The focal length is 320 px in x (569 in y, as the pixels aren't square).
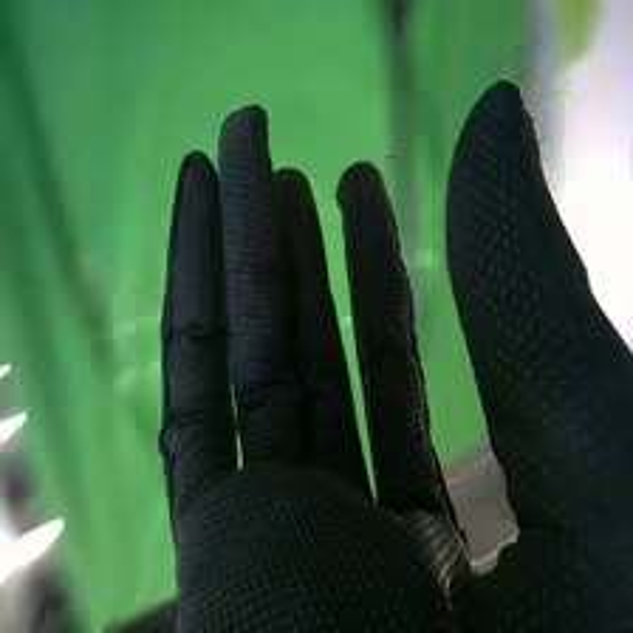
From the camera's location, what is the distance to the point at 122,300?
3.651 feet

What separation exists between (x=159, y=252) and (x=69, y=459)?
0.518 meters

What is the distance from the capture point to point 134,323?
1133 mm

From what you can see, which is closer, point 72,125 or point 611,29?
point 72,125

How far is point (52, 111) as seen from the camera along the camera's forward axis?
995mm

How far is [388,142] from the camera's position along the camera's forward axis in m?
1.238

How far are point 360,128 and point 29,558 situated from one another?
4.793 feet

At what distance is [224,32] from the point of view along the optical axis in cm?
107.3

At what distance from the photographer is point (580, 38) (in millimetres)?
1378

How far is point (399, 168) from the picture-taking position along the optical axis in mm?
1263

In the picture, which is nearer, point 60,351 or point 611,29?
point 60,351

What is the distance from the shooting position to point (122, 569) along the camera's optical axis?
4.060ft

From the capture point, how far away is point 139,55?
101.9 cm

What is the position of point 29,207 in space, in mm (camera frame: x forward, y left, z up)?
(1008, 923, 191)

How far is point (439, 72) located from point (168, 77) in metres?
0.989

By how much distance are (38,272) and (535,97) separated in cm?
193.5

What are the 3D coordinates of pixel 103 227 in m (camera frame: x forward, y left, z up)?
(1.070, 0.732, 0.165)

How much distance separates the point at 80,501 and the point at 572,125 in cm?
219.2

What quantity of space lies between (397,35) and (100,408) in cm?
131.3

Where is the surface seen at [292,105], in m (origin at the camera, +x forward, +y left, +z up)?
(1.165, 0.100, 0.428)

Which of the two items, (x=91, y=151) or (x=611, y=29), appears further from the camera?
(x=611, y=29)
